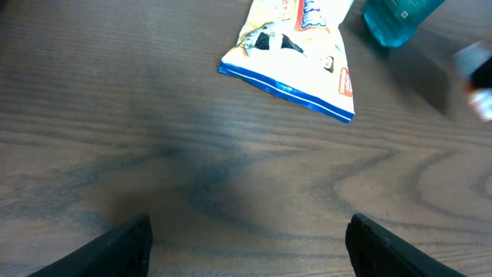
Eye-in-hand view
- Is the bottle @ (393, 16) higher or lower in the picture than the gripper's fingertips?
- higher
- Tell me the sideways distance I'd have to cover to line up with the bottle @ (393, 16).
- 17.8 cm right
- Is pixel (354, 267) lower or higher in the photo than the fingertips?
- lower
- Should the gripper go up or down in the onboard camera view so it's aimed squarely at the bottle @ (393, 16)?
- up
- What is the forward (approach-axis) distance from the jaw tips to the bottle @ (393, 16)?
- 26.5 cm
